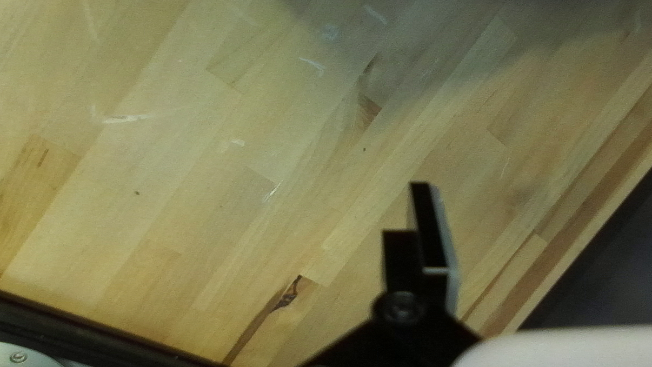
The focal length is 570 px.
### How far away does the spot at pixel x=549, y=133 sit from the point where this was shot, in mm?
The spot at pixel x=549, y=133 appears at a camera distance of 447 mm.

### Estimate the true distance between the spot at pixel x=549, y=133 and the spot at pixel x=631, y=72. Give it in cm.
The direct distance between the spot at pixel x=549, y=133 and the spot at pixel x=631, y=72 works out to 8.6 cm.

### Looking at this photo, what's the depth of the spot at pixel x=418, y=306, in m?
The camera is separated from the spot at pixel x=418, y=306 by 0.112 m.

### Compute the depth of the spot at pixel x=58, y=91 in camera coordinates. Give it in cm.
The z-distance from the camera to the spot at pixel x=58, y=91 is 32.2 cm.

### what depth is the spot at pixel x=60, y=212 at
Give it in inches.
From the viewpoint of this photo, the spot at pixel x=60, y=212 is 13.7 in away.

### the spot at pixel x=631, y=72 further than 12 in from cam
Yep

